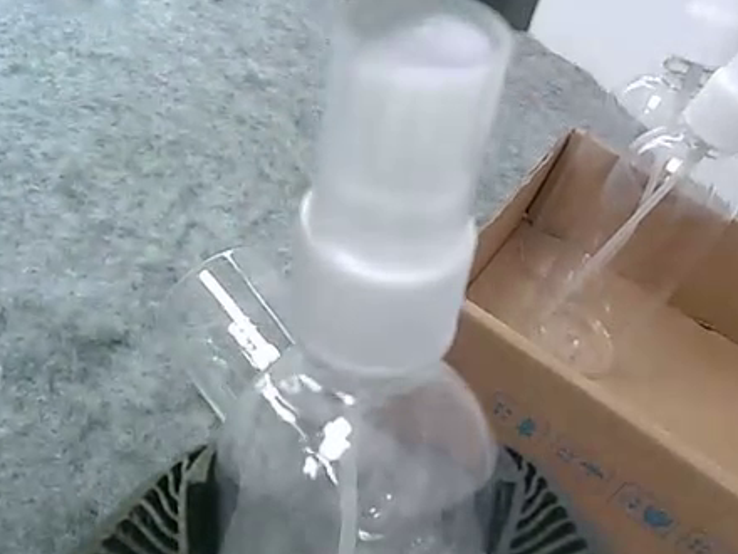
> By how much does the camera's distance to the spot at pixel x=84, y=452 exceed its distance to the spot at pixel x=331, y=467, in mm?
Approx. 117 mm
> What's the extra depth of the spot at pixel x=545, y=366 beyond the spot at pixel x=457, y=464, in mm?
Approx. 112 mm
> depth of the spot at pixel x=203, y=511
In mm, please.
Approx. 111 mm
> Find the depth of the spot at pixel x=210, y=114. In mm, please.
Approx. 361 mm
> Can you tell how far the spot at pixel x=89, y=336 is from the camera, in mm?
Approx. 250 mm
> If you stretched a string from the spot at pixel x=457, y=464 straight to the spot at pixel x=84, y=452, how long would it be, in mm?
Approx. 148 mm
